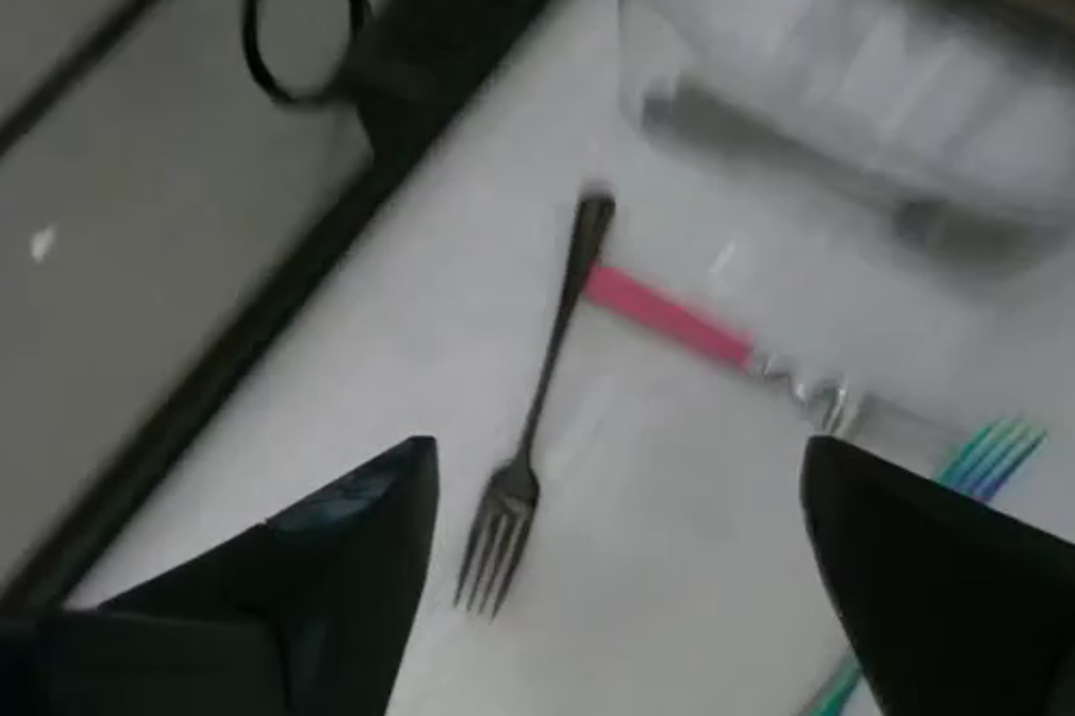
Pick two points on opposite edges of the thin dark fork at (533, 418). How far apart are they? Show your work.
True span ≈ 21.1 cm
Edges: (476, 609), (602, 190)
Span in pixels = √((602 - 476)² + (609 - 190)²) = 438 px
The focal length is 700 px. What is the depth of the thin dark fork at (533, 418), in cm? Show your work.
Depth = focal length · true span / span in pixels = 700 · 21.1 / 438 = 33.7 cm
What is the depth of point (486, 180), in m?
0.372
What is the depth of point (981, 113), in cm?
38.1
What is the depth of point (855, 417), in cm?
33.0
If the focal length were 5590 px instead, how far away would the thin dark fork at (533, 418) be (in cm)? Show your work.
Depth = focal length · true span / span in pixels = 5590 · 21.1 / 438 = 269.3 cm
